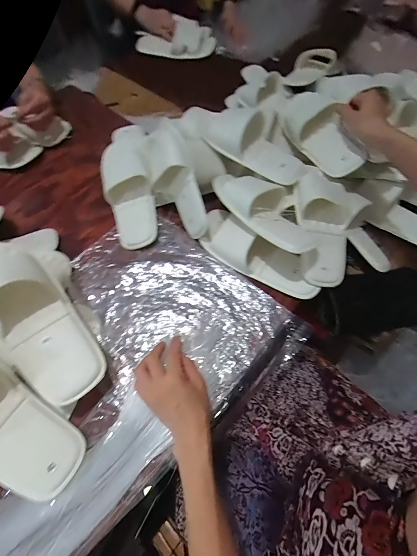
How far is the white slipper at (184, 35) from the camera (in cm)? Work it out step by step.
Edge pixels: (140, 33), (215, 46)
Real size across the view ≈ 28.2 cm
Apparent size = √((215 − 140)² + (46 − 33)²) = 76 px
Focal length ≈ 270 px
Distance from the camera = focal length × real size / apparent size = 270 × 28.2 / 76 = 100.2 cm
